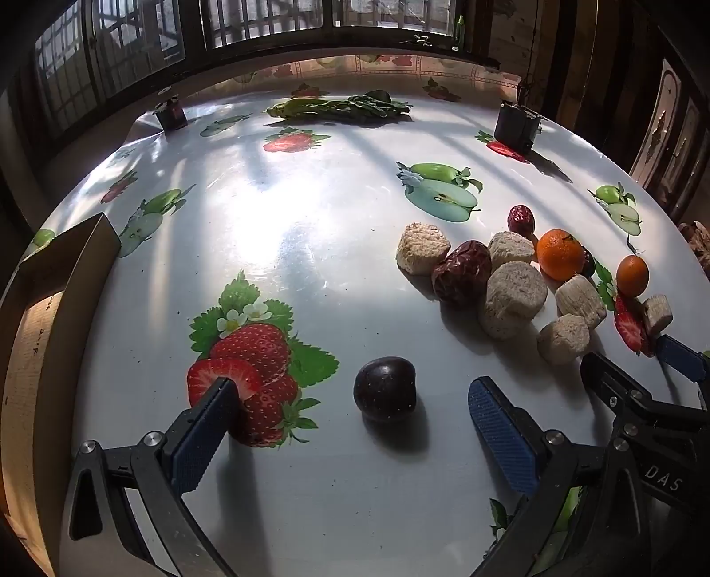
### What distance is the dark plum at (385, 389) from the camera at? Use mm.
roughly 92 millimeters

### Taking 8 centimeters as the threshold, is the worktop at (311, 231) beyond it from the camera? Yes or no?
yes

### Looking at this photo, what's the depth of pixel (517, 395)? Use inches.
roughly 4.2 inches

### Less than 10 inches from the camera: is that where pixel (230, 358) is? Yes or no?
yes

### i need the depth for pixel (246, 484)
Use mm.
roughly 86 millimeters

